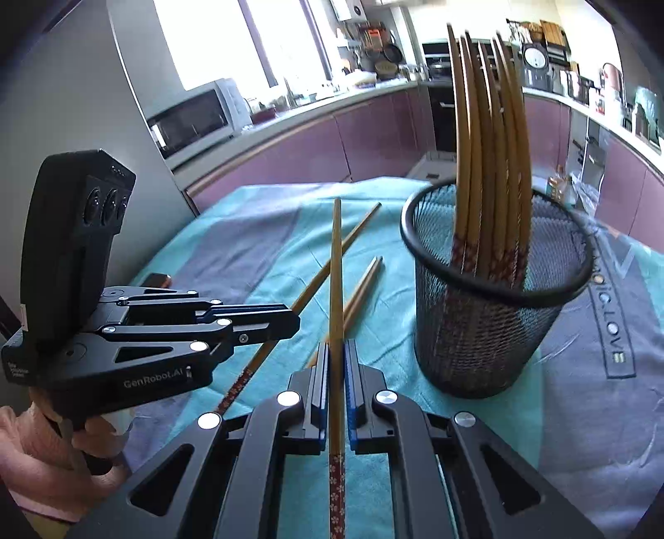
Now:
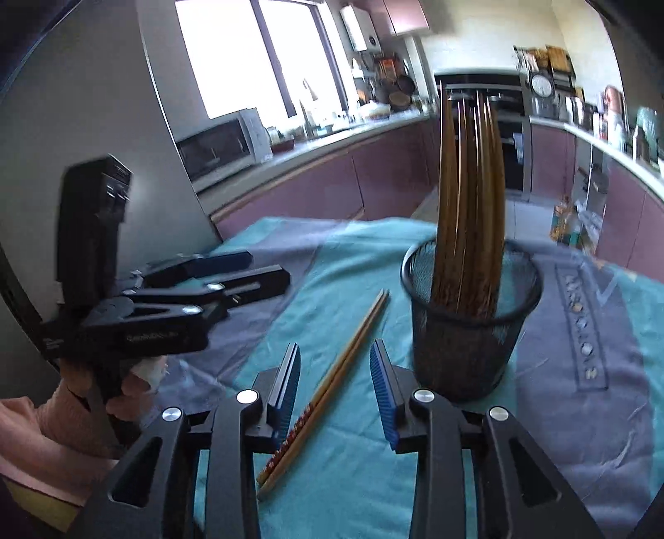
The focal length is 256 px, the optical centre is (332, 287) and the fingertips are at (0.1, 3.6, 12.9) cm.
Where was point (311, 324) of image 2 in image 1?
[290, 300]
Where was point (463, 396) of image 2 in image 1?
[479, 387]
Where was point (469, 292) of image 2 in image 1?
[490, 256]
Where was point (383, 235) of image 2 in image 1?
[373, 194]
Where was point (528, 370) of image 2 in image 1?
[553, 354]
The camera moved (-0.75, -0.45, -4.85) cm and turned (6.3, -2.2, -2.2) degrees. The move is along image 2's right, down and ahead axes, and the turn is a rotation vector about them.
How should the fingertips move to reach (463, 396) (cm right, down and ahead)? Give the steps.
Match in image 1: (479, 387)
Lens distortion: large, but it mostly cancels out here
Corrected for the turn = (479, 387) rotated by (-6.3, 2.2, 2.2) degrees = (496, 430)
Disparity in y = 430 - 396 = 34 px
Pixels from centre = 430 - 287 = 143 px
Depth = (focal length × move down - pixels from centre × move ahead) / disparity = (256 × (-0.45) - 143 × (-4.85)) / 34 = (-115.2 - (-693.55)) / 34 = 578.35 / 34 = 17.0 cm
Right of the camera ≈ 10.4 cm
Down from the camera ≈ 8.7 cm
From the fingertips = (right, down, depth) - fingertips = (10.4, 8.7, 17.0) - (0.1, 3.6, 12.9) = (10.3, 5.1, 4.1) cm
Between the fingers? no
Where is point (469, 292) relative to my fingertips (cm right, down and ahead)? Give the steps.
Match in image 1: (490, 256)
Lens distortion: too large to triangulate
Depth ≈ 15.6 cm
Right of the camera ≈ 9.3 cm
Down from the camera ≈ 0.4 cm
From the fingertips = (right, down, depth) - fingertips = (9.3, 0.4, 15.6) - (0.1, 3.6, 12.9) = (9.2, -3.2, 2.7) cm
Between the fingers? no
